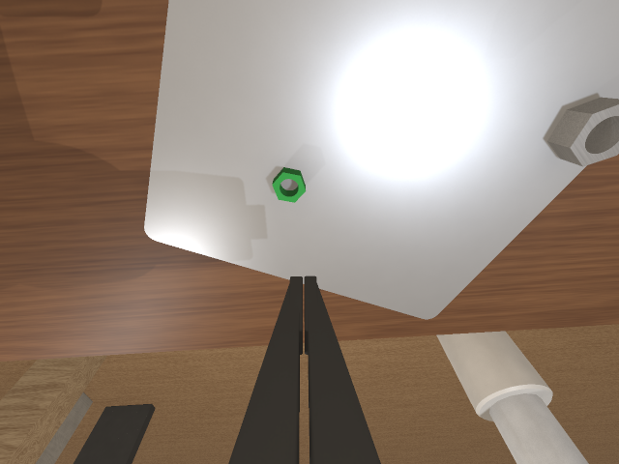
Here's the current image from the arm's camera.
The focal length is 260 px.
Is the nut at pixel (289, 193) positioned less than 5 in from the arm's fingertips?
Yep
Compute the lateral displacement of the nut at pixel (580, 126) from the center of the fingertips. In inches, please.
6.3 in right
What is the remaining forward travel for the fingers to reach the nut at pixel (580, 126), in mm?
54 mm
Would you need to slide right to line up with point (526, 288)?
Yep
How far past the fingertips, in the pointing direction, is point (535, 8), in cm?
6.8 cm
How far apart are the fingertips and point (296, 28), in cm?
13.3 cm
